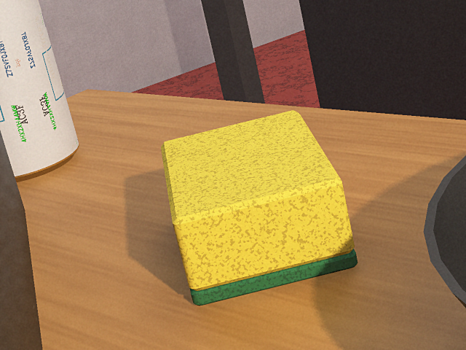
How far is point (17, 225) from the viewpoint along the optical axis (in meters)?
0.467

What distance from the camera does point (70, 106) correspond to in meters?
0.743

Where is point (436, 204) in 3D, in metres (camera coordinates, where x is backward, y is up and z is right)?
(-0.344, -0.009, 0.066)

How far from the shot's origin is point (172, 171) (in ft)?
1.488

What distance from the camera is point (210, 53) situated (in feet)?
14.413

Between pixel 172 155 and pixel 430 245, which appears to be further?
pixel 172 155

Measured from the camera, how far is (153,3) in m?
4.220

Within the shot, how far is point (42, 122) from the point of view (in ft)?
1.977

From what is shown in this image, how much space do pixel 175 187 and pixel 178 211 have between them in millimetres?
27

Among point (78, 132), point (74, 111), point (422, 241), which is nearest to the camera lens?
point (422, 241)

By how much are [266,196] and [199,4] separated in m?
3.984

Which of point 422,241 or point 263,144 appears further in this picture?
point 263,144

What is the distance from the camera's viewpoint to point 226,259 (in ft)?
1.340

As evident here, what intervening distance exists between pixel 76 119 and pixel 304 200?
1.095ft

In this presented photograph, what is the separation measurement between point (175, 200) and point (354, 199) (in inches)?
3.83

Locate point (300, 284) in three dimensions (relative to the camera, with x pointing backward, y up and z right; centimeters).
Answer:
(-41.4, -4.2, 2.6)

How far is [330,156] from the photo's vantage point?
0.538 m

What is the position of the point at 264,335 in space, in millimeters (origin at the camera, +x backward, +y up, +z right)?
(-382, -57, 11)

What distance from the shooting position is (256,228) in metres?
0.406

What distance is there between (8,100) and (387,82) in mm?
406

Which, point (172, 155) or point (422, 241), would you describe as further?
point (172, 155)

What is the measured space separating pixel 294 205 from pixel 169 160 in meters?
0.084

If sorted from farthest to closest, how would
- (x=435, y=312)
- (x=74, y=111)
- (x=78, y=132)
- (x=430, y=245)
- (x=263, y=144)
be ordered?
1. (x=74, y=111)
2. (x=78, y=132)
3. (x=263, y=144)
4. (x=435, y=312)
5. (x=430, y=245)
